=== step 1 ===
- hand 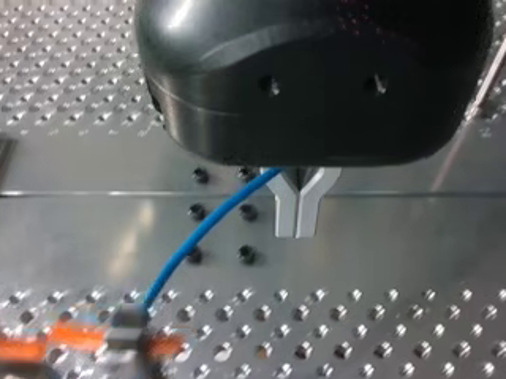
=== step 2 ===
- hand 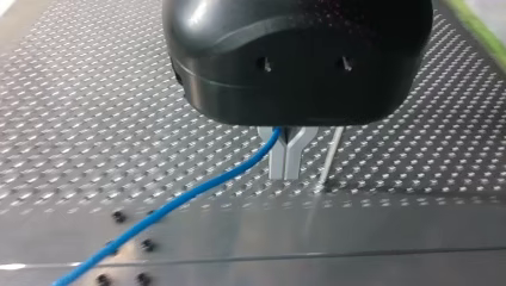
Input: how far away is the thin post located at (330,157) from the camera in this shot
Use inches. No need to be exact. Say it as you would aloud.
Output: fourteen inches
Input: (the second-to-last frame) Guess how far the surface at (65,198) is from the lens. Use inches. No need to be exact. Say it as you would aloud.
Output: twelve inches
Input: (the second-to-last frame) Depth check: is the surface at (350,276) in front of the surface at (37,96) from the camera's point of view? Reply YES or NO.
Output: YES
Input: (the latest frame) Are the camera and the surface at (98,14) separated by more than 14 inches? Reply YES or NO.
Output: YES
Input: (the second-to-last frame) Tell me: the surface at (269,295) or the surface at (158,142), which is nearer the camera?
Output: the surface at (269,295)
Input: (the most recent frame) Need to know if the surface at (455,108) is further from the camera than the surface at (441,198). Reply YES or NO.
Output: YES
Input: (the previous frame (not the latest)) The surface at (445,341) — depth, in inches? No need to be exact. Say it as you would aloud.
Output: ten inches
